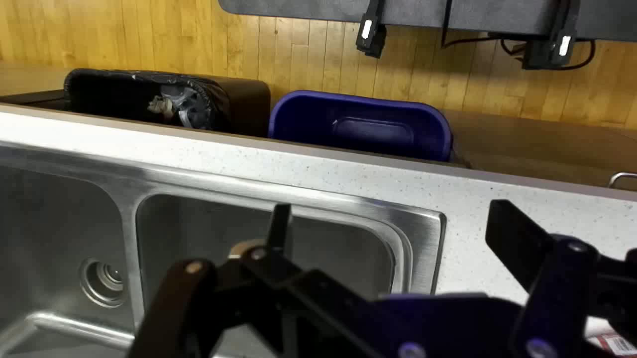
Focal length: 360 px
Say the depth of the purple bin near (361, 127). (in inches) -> 44.5 inches.
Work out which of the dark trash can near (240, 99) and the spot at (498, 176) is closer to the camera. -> The spot at (498, 176).
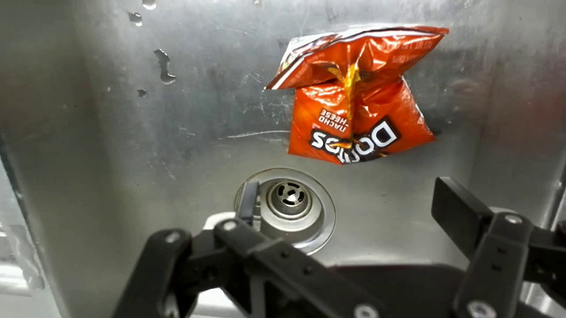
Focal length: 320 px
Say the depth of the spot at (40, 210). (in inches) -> 10.2 inches.
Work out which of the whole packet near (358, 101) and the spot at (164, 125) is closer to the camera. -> The whole packet near (358, 101).
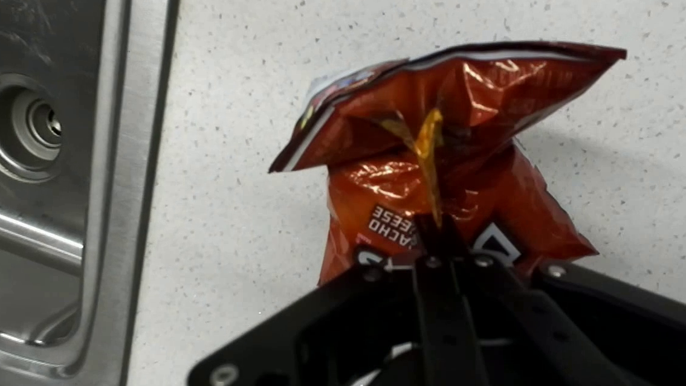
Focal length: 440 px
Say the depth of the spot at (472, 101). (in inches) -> 5.2 inches.
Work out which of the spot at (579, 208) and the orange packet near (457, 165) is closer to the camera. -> The orange packet near (457, 165).
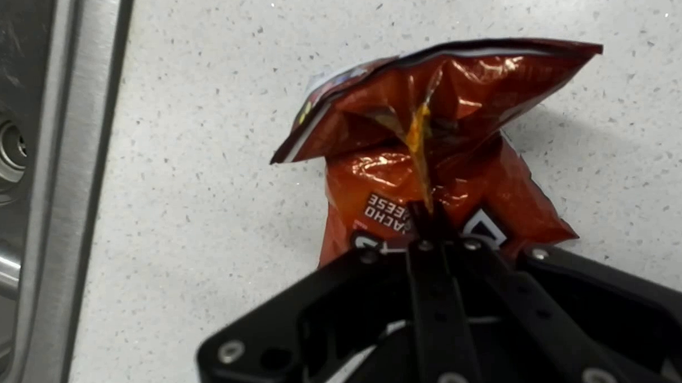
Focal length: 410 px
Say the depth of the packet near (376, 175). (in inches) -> 6.3 inches.
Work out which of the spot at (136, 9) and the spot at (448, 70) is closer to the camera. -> The spot at (448, 70).
